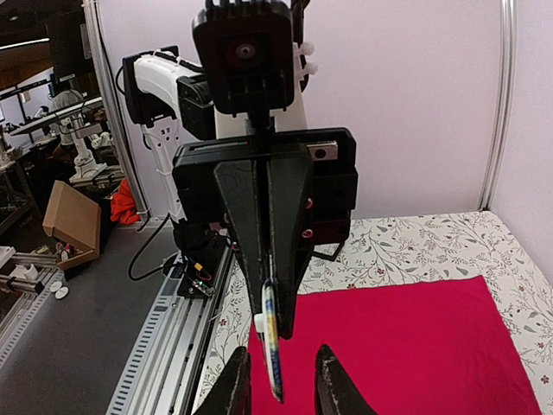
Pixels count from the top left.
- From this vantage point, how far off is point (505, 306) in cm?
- 42.5 centimetres
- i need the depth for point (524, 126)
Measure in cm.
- 51.9 centimetres
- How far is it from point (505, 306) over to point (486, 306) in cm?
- 4.3 centimetres
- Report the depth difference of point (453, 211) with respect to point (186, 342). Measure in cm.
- 30.1 centimetres
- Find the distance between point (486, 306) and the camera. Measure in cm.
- 43.6 centimetres
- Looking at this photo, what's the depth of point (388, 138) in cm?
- 68.0 centimetres
